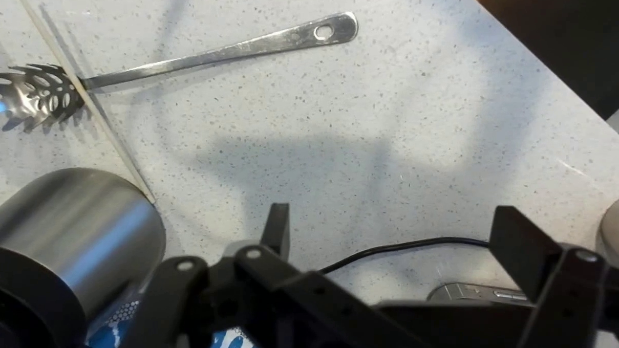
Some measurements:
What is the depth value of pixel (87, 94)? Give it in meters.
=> The depth is 0.376 m.
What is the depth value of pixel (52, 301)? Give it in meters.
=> The depth is 0.286 m.
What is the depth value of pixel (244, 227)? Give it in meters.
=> The depth is 0.435 m.
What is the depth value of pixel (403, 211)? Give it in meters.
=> The depth is 0.419 m.
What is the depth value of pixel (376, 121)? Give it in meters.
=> The depth is 0.381 m.
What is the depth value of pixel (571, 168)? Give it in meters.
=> The depth is 0.394 m.
